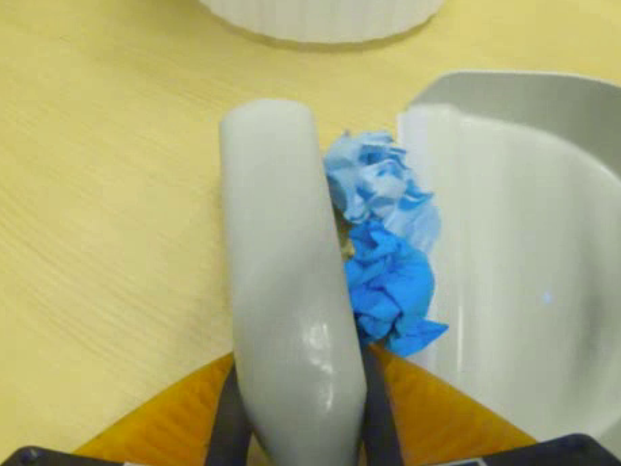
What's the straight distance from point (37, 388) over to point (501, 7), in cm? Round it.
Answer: approximately 39 centimetres
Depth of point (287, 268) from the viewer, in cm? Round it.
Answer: approximately 13 centimetres
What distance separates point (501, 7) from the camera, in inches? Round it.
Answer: approximately 10 inches
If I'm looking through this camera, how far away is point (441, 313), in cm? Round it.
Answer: approximately 18 centimetres
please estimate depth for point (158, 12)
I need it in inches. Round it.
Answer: approximately 9 inches
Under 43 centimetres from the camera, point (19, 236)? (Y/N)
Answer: Y
